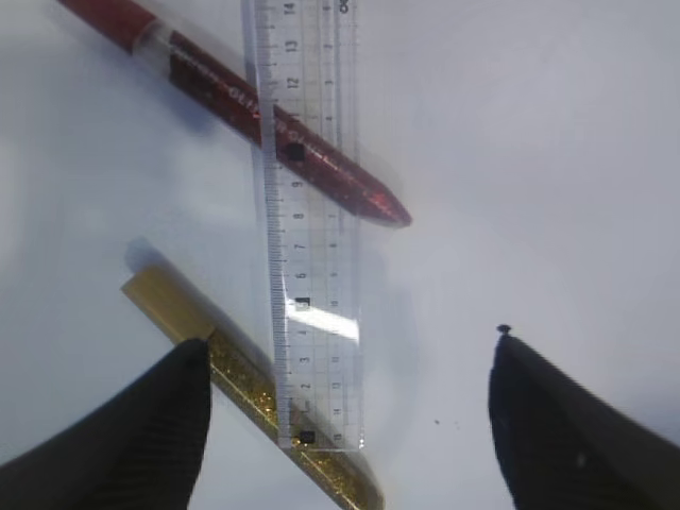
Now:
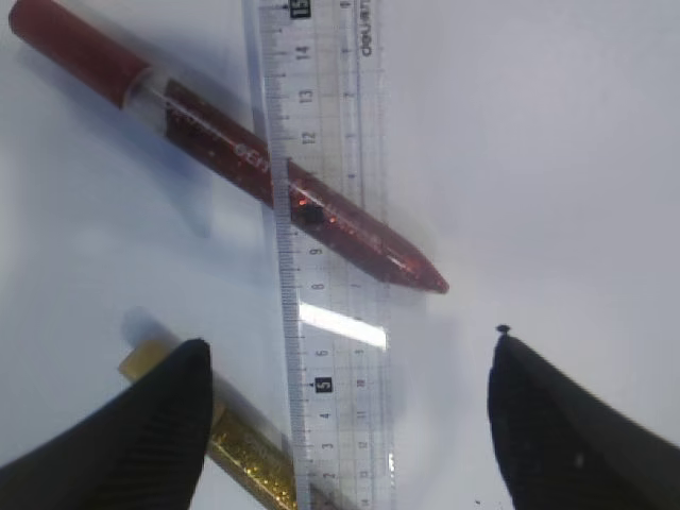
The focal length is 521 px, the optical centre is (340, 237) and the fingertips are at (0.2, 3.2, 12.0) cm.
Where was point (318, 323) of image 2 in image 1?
[298, 248]
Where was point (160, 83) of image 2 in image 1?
[166, 33]
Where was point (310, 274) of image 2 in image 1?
[292, 204]
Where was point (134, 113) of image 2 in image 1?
[142, 59]
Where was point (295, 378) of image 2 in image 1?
[278, 298]
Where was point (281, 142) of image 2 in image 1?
[268, 87]
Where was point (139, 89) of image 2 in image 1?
[148, 38]
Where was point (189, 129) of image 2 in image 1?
[190, 73]
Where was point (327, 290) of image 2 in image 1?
[307, 219]
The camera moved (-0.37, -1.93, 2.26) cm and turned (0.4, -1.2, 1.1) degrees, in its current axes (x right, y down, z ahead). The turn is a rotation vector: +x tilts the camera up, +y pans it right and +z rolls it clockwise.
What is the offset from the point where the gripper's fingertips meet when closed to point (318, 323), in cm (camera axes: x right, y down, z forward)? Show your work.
Same point in image 1: (298, 248)
Lens distortion: small
With the camera's turn undone = (298, 248) rotated by (-0.4, 1.2, -1.1) degrees = (309, 252)
Shift in y = 252 - 323 = -71 px
Pixels from centre = 252 - 237 = 15 px
Depth = (focal length · move down - pixels from centre · move ahead) / shift = (521 · (-1.93) - 15 · 2.26) / (-71) = (-1005.53 - 33.9) / (-71) = -1039.43 / (-71) = 14.6 cm
Right of the camera = (x - centre x) · depth / focal length = (318 - 340) · 14.6 / 521 = -0.6 cm
Down from the camera = (y - centre y) · depth / focal length = (323 - 237) · 14.6 / 521 = 2.4 cm
From the fingertips = (right, down, depth) - fingertips = (-0.6, 2.4, 14.6) - (0.2, 3.2, 12.0) = (-0.8, -0.8, 2.6) cm
Would closing now pinch that exact spot? no
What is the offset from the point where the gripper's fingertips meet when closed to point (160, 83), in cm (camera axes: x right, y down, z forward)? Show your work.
Same point in image 1: (166, 33)
Lens distortion: small
With the camera's turn undone = (166, 33) rotated by (-0.4, 1.2, -1.1) degrees = (175, 42)
Shift in y = 42 - 83 = -41 px
Pixels from centre = 42 - 237 = -195 px
Depth = (focal length · move down - pixels from centre · move ahead) / shift = (521 · (-1.93) - (-195) · 2.26) / (-41) = (-1005.53 - (-440.7)) / (-41) = -564.83 / (-41) = 13.8 cm
Right of the camera = (x - centre x) · depth / focal length = (160 - 340) · 13.8 / 521 = -4.8 cm
Down from the camera = (y - centre y) · depth / focal length = (83 - 237) · 13.8 / 521 = -4.1 cm
From the fingertips = (right, down, depth) - fingertips = (-4.8, -4.1, 13.8) - (0.2, 3.2, 12.0) = (-5.0, -7.3, 1.8) cm
Would closing now pinch that exact spot? no
